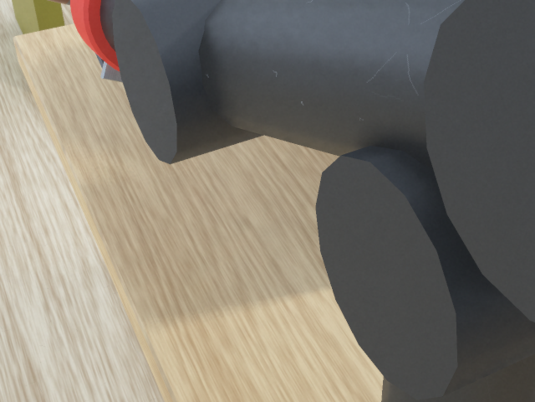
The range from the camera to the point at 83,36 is 54.1 cm.
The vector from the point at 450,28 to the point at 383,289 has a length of 10.0 cm.
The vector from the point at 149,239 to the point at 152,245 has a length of 0.8 cm.
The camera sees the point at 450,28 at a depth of 20.1 cm.
